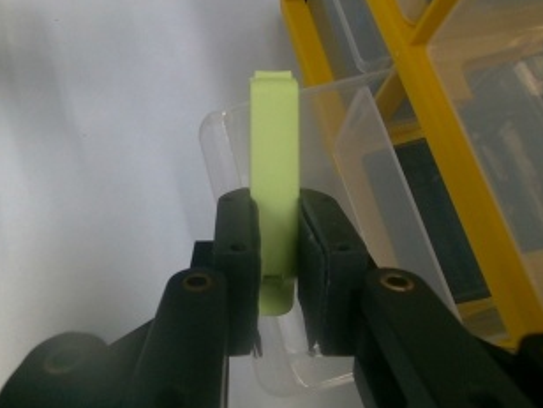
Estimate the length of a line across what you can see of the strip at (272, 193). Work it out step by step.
Physical size ≈ 1.1 cm
Edges: (251, 193), (298, 193)
Size in the image = 298 - 251 = 47 px
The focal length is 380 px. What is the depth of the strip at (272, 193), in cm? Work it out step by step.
Depth = focal length · physical size / size in the image = 380 · 1.1 / 47 = 8.9 cm
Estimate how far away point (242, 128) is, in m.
0.171
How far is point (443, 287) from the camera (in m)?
0.150
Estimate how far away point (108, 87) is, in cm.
28.9
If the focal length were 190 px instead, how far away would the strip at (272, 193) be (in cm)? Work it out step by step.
Depth = focal length · physical size / size in the image = 190 · 1.1 / 47 = 4.4 cm
